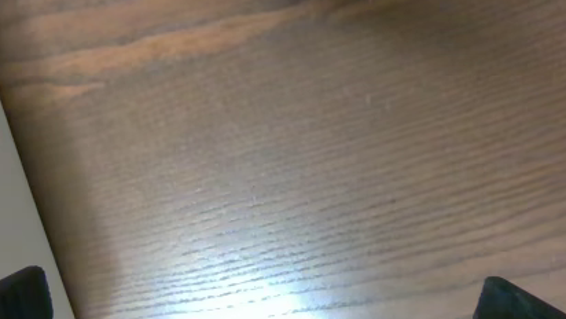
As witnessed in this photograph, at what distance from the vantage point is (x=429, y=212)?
0.836 feet

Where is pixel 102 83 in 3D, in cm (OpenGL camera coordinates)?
(-10.8, 4.6, -26.0)

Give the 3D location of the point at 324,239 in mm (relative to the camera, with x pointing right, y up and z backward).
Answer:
(24, -46, -260)

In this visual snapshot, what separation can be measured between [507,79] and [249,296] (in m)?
0.190

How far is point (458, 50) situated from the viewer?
0.247 m

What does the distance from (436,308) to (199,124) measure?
6.73 inches

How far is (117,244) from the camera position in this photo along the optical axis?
0.268 m

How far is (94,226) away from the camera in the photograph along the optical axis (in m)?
0.268

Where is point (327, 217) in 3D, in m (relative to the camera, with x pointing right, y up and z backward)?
(0.025, -0.033, -0.258)

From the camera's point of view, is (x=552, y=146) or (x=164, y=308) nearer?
(x=552, y=146)

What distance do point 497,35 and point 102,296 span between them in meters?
0.275

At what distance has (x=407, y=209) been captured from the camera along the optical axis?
25.6 cm

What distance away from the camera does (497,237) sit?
0.254 metres

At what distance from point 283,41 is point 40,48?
0.148 m

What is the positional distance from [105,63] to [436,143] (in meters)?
0.197

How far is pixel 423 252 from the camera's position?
257 mm

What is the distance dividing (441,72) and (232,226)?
14.6cm

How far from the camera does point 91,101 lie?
26.1 cm

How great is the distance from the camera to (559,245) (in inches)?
9.93
